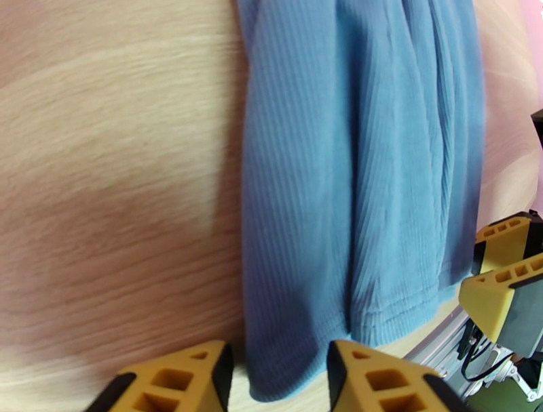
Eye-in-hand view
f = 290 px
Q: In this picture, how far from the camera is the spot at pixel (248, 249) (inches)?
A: The spot at pixel (248, 249) lies at roughly 3.1 inches from the camera.
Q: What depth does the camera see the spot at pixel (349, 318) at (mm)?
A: The distance from the camera to the spot at pixel (349, 318) is 104 millimetres.
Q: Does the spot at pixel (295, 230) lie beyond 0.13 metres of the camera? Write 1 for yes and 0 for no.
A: 0
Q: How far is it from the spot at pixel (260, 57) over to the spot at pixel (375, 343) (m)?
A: The Euclidean distance from the spot at pixel (260, 57) to the spot at pixel (375, 343) measures 0.111 metres.
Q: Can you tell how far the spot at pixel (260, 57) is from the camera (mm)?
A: Seen from the camera, the spot at pixel (260, 57) lies at a depth of 63 millimetres.
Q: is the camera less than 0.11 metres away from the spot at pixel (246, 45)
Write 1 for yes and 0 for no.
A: 1
